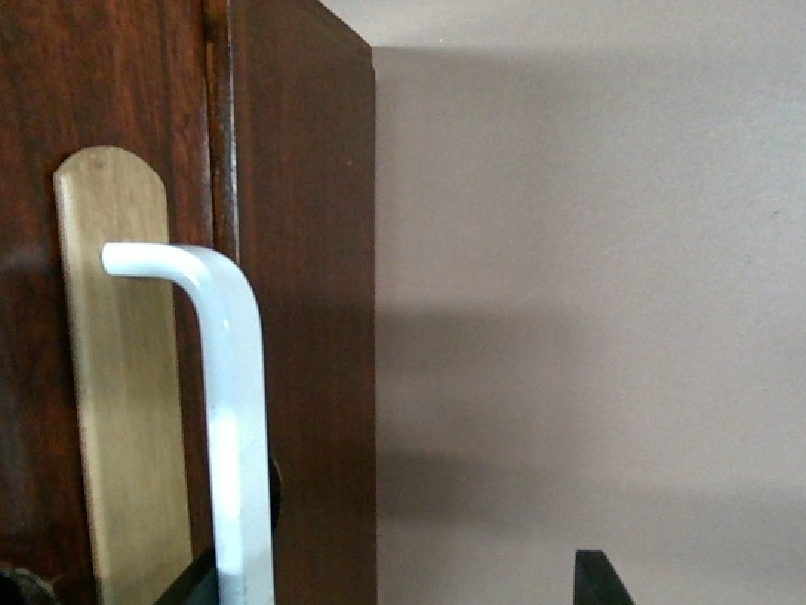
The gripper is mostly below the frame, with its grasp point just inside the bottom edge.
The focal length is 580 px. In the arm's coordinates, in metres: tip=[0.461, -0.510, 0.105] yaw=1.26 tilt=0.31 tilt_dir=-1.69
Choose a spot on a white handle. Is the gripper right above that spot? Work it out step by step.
White handle: pixel (221, 295)
Where the gripper would land: (491, 459)
Gap right in the picture ≈ -0.023 m
Gap up in the picture ≈ 0.083 m
Picture right, in the arm's axes = (cos(yaw), sin(yaw)) = (cos(1.26), sin(1.26)) = (0.306, 0.952)
Picture up, in the arm's axes = (-sin(yaw), cos(yaw)) = (-0.952, 0.306)
Move = gap right · picture right + gap up · picture up = -0.023 · (0.306, 0.952) + 0.083 · (-0.952, 0.306) = (-0.086, 0.004) m
Goal = tip + move = (0.461, -0.510) + (-0.086, 0.004) = (0.375, -0.506) m
Distance to move = √((-0.086)² + 0.004²) = 0.086 m
Lined up (within 0.02 m)? 0.086 ≥ 0.02, so no
